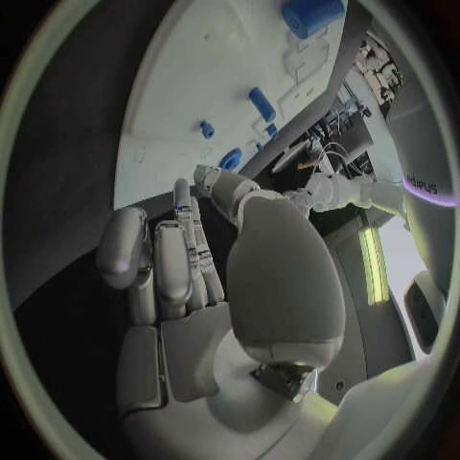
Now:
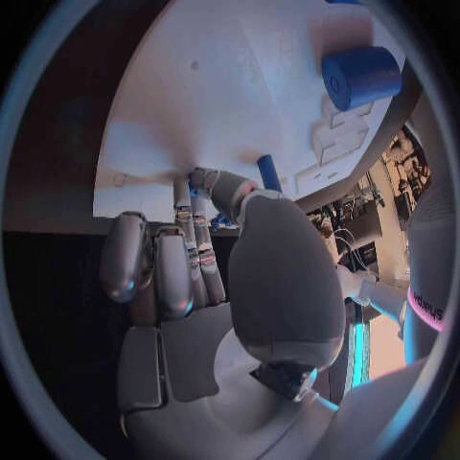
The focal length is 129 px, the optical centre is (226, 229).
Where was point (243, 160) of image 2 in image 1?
[239, 97]
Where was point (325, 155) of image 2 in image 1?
[299, 75]
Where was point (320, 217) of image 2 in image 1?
[309, 142]
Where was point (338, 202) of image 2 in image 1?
[323, 120]
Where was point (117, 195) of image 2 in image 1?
[136, 174]
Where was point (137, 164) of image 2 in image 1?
[158, 127]
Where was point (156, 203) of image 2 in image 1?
[170, 169]
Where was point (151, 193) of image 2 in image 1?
[166, 158]
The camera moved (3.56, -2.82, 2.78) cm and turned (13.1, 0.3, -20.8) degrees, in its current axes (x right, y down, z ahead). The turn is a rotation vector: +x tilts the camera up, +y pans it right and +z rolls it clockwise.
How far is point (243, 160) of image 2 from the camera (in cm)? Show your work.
In image 1: (239, 97)
Lens distortion: too large to triangulate
Estimated depth: about 12.2 cm
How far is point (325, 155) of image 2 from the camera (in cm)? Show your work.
In image 1: (299, 75)
Lens distortion: too large to triangulate
Estimated depth: about 11.5 cm
